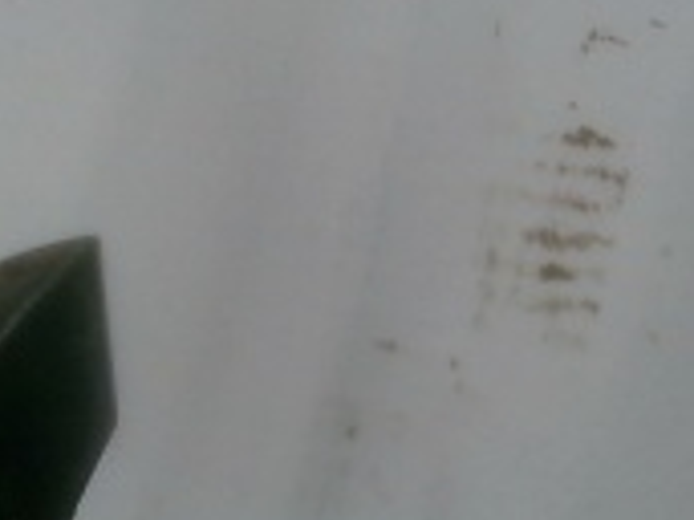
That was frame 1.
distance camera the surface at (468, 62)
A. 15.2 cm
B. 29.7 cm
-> B
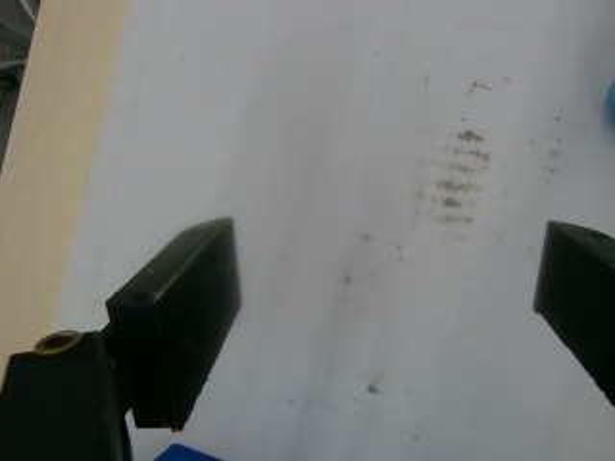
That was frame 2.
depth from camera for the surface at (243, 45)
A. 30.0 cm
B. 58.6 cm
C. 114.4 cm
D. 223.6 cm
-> A
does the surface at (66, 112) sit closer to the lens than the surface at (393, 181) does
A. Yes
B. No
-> B
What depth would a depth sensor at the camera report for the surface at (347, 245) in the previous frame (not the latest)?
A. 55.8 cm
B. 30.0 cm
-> B
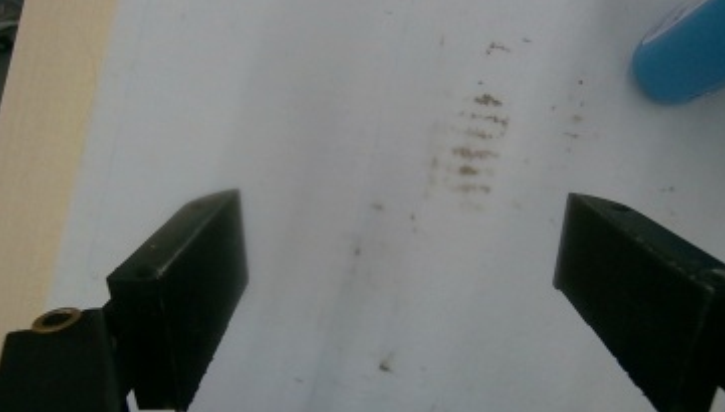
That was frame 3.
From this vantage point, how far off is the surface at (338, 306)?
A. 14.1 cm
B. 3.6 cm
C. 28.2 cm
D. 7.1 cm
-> C
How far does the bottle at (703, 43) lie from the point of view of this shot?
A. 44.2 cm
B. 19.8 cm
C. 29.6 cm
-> B
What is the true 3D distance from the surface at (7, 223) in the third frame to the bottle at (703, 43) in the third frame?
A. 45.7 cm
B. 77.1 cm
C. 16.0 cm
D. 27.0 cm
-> A
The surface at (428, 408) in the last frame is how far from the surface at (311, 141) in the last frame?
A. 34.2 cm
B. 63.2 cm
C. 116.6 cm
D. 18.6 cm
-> D
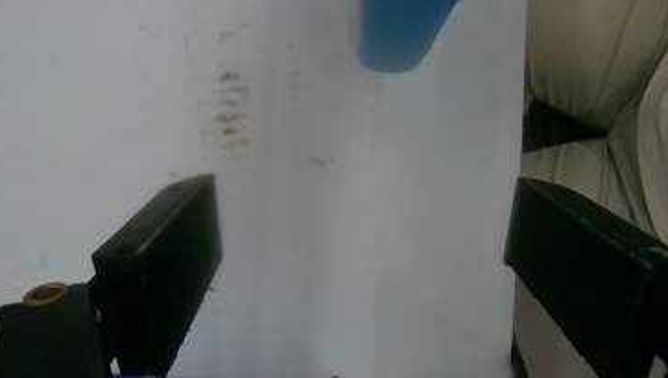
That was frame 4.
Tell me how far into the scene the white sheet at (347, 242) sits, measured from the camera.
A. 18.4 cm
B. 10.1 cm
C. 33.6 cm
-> C
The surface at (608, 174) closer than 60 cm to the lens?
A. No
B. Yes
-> B
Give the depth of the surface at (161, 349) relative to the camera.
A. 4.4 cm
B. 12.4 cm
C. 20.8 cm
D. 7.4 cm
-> D
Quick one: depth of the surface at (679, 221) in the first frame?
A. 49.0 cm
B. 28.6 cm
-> B
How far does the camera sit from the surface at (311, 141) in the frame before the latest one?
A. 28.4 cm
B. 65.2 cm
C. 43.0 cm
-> A
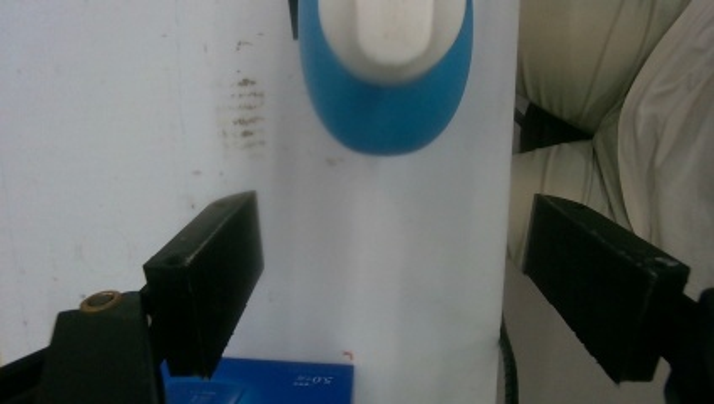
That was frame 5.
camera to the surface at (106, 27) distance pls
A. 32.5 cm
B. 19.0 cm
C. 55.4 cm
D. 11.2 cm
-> A
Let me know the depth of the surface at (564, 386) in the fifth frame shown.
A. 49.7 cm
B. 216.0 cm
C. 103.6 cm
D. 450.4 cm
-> C
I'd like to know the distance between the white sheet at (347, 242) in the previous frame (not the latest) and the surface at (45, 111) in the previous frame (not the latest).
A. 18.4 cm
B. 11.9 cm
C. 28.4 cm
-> C
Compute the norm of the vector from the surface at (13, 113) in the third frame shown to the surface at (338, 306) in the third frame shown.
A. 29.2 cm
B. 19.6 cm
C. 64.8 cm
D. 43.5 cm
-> A
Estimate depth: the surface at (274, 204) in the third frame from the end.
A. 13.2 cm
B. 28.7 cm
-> B
